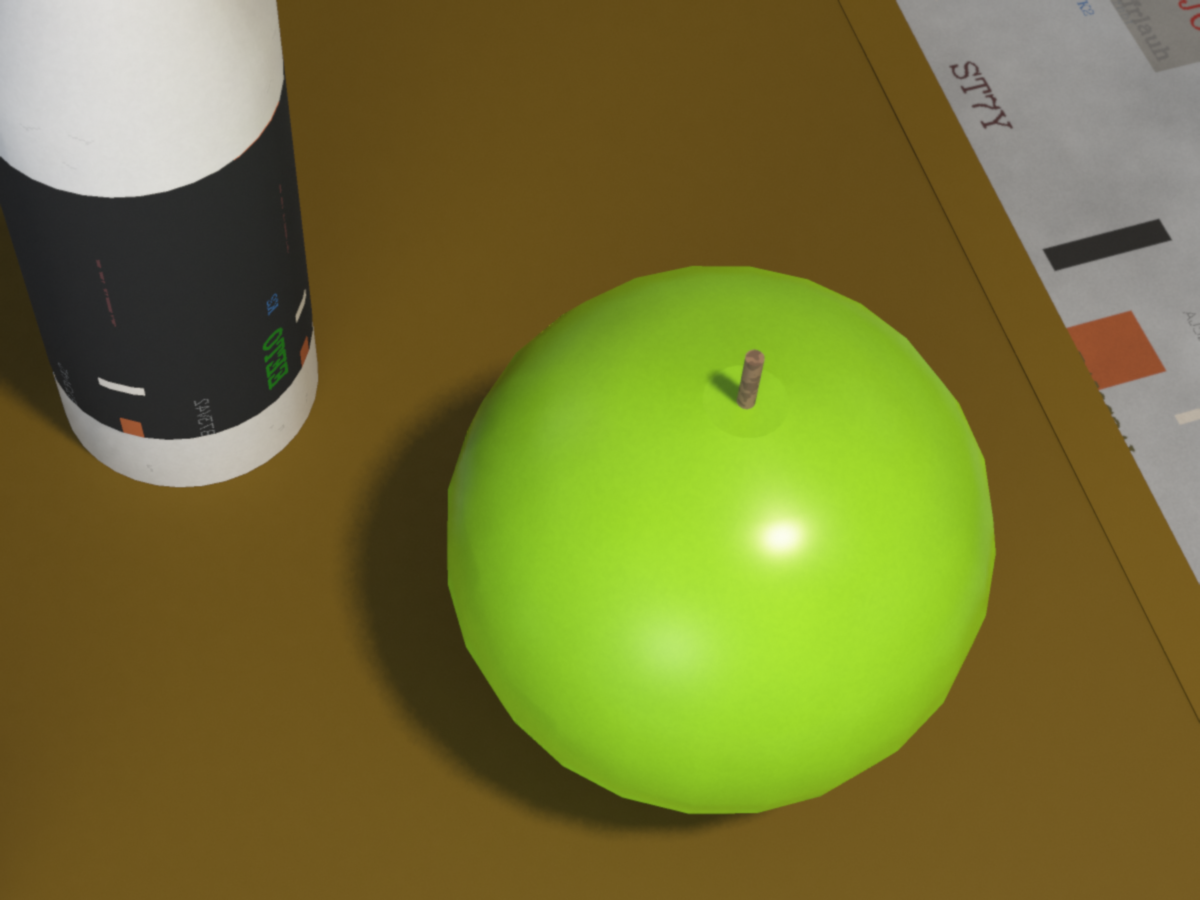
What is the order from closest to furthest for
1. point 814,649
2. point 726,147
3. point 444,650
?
point 814,649 → point 444,650 → point 726,147

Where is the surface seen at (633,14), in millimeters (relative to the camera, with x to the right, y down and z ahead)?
(7, -86, 408)

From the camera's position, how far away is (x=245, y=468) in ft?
1.139

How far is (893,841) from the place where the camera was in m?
0.320

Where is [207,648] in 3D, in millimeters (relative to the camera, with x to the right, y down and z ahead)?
(-63, 32, 331)

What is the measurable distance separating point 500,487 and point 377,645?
6.3cm

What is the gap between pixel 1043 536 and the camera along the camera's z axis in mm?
350

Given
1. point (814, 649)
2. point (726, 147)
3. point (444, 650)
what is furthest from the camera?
point (726, 147)

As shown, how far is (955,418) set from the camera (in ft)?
0.949

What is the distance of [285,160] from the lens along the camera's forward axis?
302 millimetres

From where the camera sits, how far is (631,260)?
1.234ft

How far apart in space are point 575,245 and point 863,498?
0.121 m

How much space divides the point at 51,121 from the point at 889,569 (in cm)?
12.4

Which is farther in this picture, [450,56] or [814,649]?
[450,56]

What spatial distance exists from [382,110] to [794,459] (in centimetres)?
15.3

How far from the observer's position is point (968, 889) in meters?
0.317

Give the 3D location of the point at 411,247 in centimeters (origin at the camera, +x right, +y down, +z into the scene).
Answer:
(-3.4, -3.7, 37.5)

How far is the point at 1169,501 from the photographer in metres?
0.609

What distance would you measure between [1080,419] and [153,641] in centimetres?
16.2

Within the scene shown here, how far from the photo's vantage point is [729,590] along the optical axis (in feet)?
0.872

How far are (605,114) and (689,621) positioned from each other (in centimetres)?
15.4

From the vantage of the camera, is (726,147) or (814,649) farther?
(726,147)
